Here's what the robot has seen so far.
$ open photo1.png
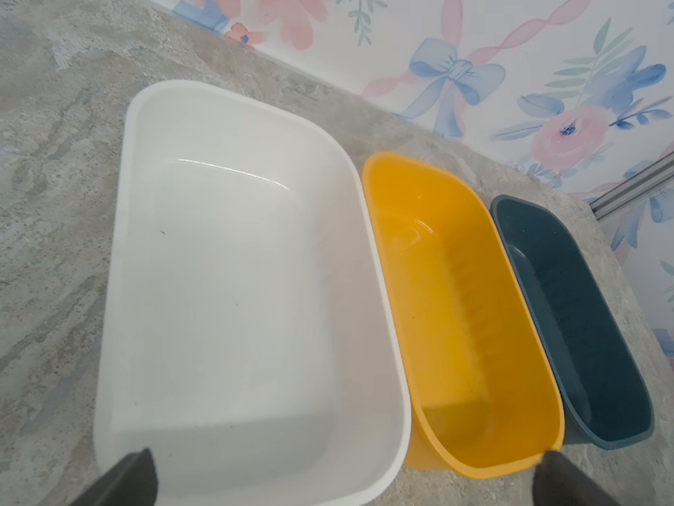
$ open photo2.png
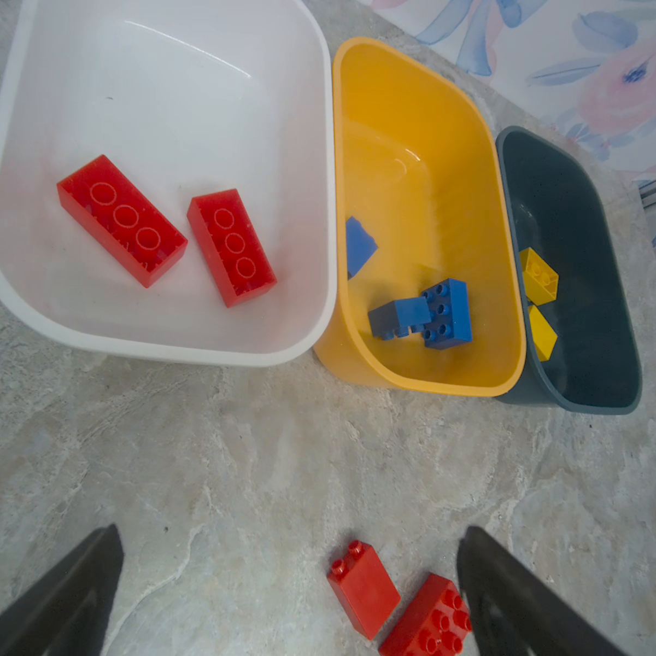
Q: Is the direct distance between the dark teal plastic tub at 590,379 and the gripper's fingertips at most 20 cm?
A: Nope.
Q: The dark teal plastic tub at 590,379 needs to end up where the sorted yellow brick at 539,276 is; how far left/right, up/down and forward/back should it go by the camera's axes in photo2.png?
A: Left 4.2 cm, up 9.6 cm, forward 1.3 cm.
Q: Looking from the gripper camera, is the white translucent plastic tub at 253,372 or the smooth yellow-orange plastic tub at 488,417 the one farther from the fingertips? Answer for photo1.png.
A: The smooth yellow-orange plastic tub.
